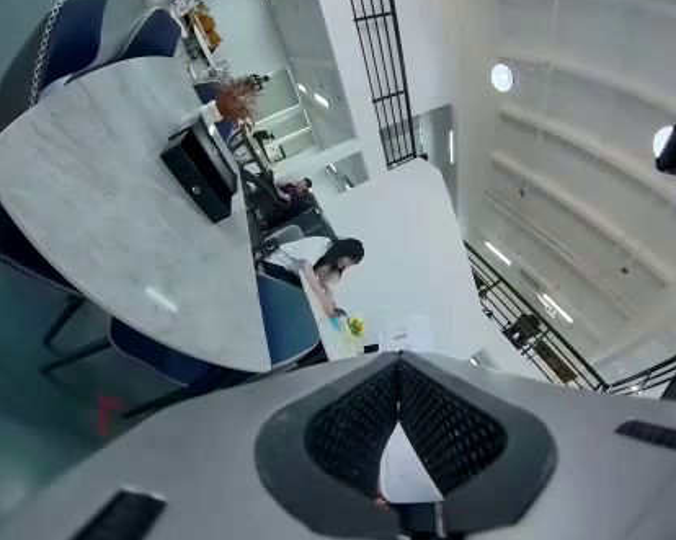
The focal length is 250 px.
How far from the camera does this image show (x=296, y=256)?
185.1 cm

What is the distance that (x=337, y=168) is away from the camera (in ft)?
18.51

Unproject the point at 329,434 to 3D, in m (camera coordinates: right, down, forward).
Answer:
(-0.005, 0.055, 0.078)

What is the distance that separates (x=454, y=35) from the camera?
2898 mm

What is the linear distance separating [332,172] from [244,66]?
329.6 cm

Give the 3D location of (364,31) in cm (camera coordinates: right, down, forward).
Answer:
(23.1, -377.3, 285.2)

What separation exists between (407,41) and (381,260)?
3.86 m

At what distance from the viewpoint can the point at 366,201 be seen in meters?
4.28

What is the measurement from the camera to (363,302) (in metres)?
3.65

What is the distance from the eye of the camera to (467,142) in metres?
4.79

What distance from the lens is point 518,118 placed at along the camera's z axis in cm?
378.4

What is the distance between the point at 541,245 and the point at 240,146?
23.356 feet

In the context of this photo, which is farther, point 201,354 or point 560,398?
point 201,354

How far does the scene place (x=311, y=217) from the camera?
3871 millimetres

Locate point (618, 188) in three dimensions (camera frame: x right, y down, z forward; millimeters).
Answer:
(5109, -1331, 2569)

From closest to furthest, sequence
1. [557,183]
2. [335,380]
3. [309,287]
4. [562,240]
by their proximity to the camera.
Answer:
[335,380]
[309,287]
[557,183]
[562,240]

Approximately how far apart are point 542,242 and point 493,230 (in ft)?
6.09

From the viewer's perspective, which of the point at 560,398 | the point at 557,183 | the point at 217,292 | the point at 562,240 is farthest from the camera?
the point at 562,240

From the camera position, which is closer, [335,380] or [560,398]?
[560,398]

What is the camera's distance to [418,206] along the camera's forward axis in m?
4.13

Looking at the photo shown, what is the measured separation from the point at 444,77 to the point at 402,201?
8.964ft

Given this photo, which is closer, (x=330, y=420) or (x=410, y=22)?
(x=330, y=420)

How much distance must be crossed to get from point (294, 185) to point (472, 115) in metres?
4.25
